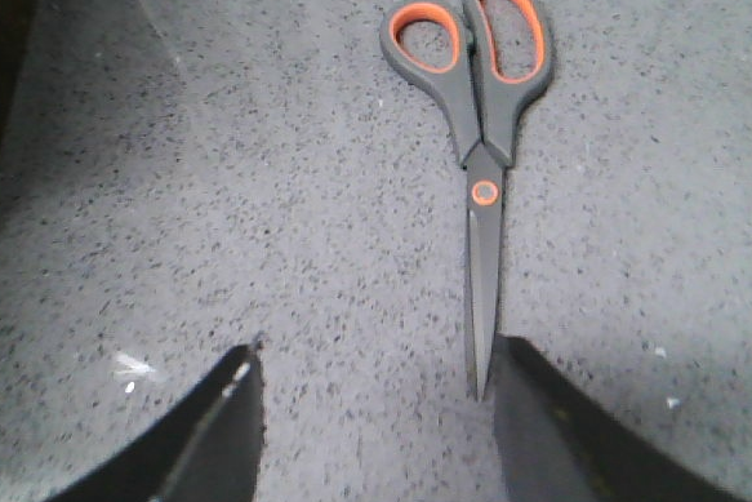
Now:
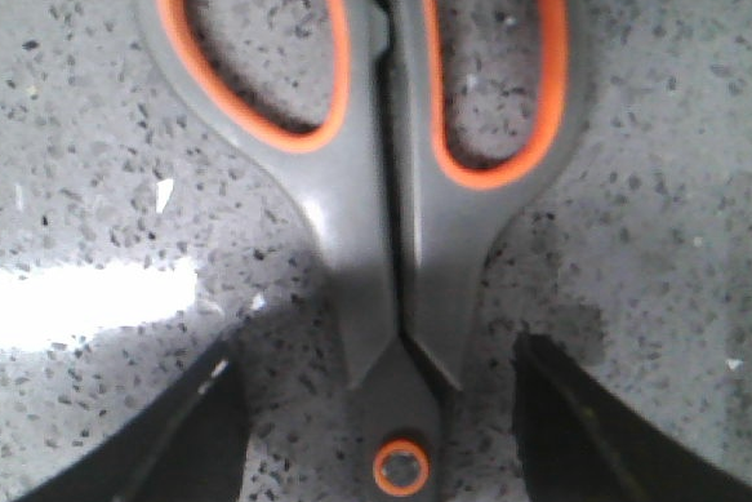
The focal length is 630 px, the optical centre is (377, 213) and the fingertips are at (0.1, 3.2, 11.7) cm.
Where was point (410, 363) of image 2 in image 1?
[486, 151]
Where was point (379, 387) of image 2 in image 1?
[473, 159]
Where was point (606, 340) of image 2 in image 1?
[581, 158]
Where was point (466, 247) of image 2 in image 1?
[508, 106]
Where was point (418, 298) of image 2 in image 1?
[488, 122]
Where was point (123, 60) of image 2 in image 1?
[370, 60]
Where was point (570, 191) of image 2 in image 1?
[555, 100]
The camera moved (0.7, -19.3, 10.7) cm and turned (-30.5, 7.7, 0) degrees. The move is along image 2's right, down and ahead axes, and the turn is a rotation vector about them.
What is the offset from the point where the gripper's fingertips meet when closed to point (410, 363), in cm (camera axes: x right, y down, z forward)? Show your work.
Same point in image 1: (486, 151)
Lens distortion: small
With the camera's turn undone = (486, 151) rotated by (30.5, -7.7, 0) degrees = (413, -243)
Disparity in y = -243 - 363 = -606 px
Pixels from centre = -243 - 213 = -456 px
Depth = (focal length · move down - pixels from centre · move ahead) / disparity = (630 · (-19.3) - (-456) · 10.7) / (-606) = (-12159 - (-4879.2)) / (-606) = -7279.8 / (-606) = 12.0 cm
Right of the camera = (x - centre x) · depth / focal length = (410 - 377) · 12.0 / 630 = 0.6 cm
Down from the camera = (y - centre y) · depth / focal length = (363 - 213) · 12.0 / 630 = 2.9 cm
From the fingertips = (right, down, depth) - fingertips = (0.6, 2.9, 12.0) - (0.1, 3.2, 11.7) = (0.5, -0.3, 0.3) cm
Would closing now pinch that exact spot? yes
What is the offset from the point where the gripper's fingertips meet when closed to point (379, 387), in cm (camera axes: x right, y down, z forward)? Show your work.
Same point in image 1: (473, 159)
Lens distortion: small
With the camera's turn undone = (473, 159) rotated by (30.5, -7.7, 0) degrees = (397, -232)
Disparity in y = -232 - 387 = -619 px
Pixels from centre = -232 - 213 = -445 px
Depth = (focal length · move down - pixels from centre · move ahead) / disparity = (630 · (-19.3) - (-445) · 10.7) / (-619) = (-12159 - (-4761.5)) / (-619) = -7397.5 / (-619) = 12.0 cm
Right of the camera = (x - centre x) · depth / focal length = (379 - 377) · 12.0 / 630 = 0.0 cm
Down from the camera = (y - centre y) · depth / focal length = (387 - 213) · 12.0 / 630 = 3.3 cm
From the fingertips = (right, down, depth) - fingertips = (0.0, 3.3, 12.0) - (0.1, 3.2, 11.7) = (-0.1, 0.1, 0.3) cm
Would closing now pinch that exact spot? yes
